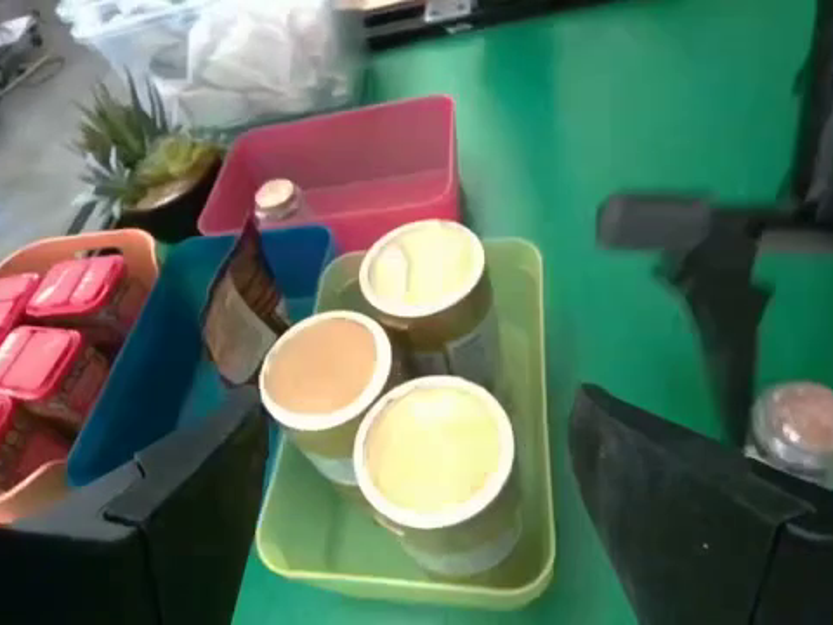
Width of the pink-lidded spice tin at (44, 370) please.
about 5.6 centimetres
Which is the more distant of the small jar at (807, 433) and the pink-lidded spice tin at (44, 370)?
the pink-lidded spice tin
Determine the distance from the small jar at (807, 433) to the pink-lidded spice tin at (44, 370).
about 41.3 centimetres
